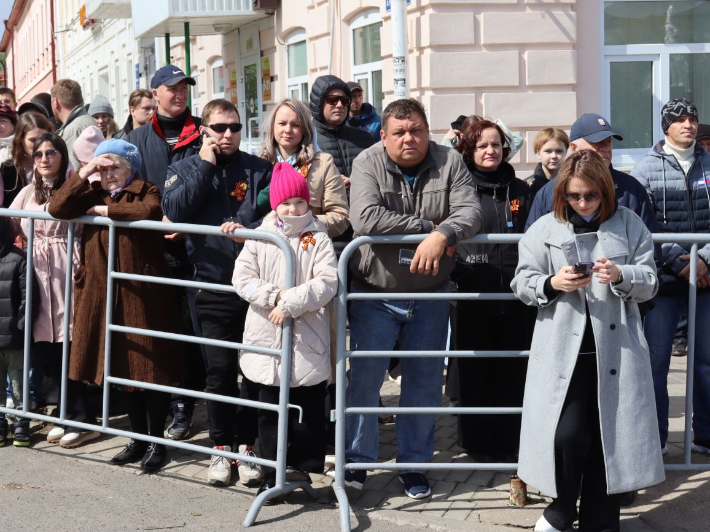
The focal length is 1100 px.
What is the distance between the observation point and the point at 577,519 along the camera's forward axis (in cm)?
504

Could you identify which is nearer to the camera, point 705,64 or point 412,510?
point 412,510

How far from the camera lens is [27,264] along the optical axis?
5.98 meters

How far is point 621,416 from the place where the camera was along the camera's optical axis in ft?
15.3

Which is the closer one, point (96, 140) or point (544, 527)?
point (544, 527)

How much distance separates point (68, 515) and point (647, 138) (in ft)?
25.2

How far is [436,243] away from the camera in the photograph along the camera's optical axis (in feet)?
16.5

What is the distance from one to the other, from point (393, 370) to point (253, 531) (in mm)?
2682

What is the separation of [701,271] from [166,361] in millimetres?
2801

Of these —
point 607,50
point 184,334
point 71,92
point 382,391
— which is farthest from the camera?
point 607,50

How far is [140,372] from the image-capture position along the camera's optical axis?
5655mm

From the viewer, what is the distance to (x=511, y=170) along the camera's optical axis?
583cm

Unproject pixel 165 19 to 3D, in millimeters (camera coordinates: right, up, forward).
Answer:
(-2567, 3350, 14759)

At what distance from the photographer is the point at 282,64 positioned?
1436 centimetres

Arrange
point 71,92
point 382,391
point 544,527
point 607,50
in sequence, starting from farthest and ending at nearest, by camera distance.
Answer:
point 607,50 → point 71,92 → point 382,391 → point 544,527

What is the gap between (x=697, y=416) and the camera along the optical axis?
6.06 metres

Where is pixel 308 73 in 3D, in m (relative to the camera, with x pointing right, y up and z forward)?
(-0.58, 2.36, 13.45)

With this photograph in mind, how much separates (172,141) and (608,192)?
2.79 m

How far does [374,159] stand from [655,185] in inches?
71.1

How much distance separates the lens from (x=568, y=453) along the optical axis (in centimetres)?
468

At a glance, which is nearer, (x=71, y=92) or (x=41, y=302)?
(x=41, y=302)

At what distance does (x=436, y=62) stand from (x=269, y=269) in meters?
5.67

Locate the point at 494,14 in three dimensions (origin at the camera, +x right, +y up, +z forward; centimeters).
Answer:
(129, 234, 1036)
